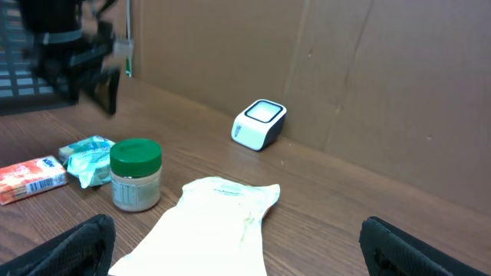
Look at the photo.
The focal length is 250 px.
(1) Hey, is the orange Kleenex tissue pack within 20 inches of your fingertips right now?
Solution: Yes.
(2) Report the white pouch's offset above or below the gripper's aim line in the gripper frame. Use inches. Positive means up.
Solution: -6.3
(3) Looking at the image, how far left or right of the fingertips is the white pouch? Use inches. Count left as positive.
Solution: 1.9
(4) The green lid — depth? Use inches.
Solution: 12.8
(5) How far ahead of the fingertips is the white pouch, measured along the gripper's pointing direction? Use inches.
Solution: 5.6
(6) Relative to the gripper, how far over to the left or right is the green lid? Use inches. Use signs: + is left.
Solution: 5.6
